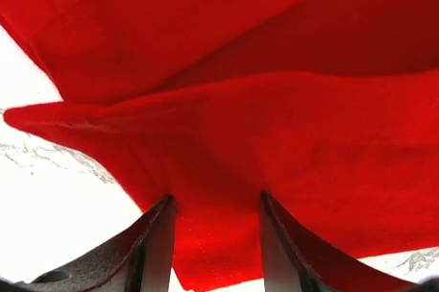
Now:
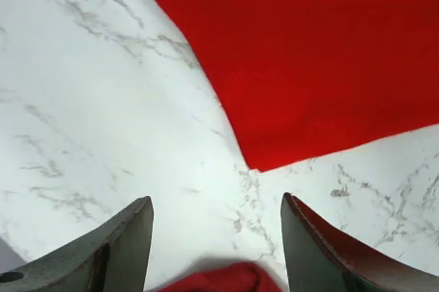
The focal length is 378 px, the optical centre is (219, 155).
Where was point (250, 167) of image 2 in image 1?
[185, 289]
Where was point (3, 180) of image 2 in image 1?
out of view
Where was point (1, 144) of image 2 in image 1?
out of view
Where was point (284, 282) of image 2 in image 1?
out of view
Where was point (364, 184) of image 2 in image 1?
hidden
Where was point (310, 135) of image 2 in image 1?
[259, 252]
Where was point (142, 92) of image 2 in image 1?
[39, 204]
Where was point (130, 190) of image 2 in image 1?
out of view
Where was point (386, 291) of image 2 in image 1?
on the gripper
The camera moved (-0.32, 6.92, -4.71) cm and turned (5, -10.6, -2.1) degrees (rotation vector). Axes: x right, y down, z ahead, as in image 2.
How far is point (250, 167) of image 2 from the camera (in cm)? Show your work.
Match in image 1: (185, 289)
Lens distortion: small
Corrected for the turn = (185, 289) rotated by (-5, 10.6, 2.1) degrees = (250, 327)
Parallax in y = 327 - 167 = 160 px
Pixels from centre = 327 - 155 = 172 px
Depth = (focal length * move down - pixels from centre * move ahead) / parallax = (378 * 6.92 - 172 * (-4.71)) / 160 = (2615.76 - (-810.12)) / 160 = 3425.88 / 160 = 21.4 cm
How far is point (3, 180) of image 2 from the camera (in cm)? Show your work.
Match in image 1: out of view, so can't triangulate
Depth ~ 28.9 cm
